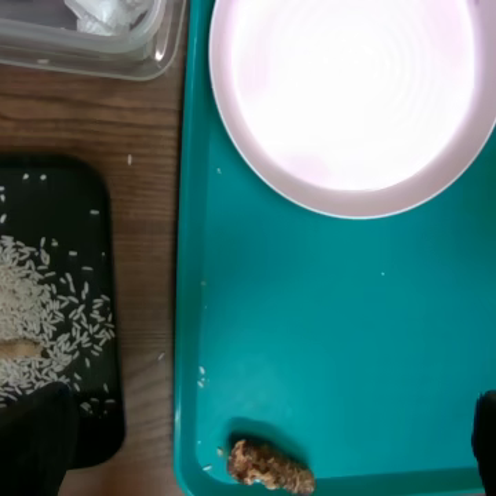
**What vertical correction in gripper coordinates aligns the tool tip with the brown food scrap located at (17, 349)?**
Down: 10.6 centimetres.

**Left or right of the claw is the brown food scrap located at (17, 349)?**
Left.

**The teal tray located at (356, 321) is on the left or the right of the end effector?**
Right.

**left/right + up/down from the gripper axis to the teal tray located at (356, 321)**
Right: 5.7 centimetres, down: 11.5 centimetres.

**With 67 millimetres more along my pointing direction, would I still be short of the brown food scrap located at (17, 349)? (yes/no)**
Yes.

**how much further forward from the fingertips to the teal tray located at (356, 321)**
About 19.4 centimetres.

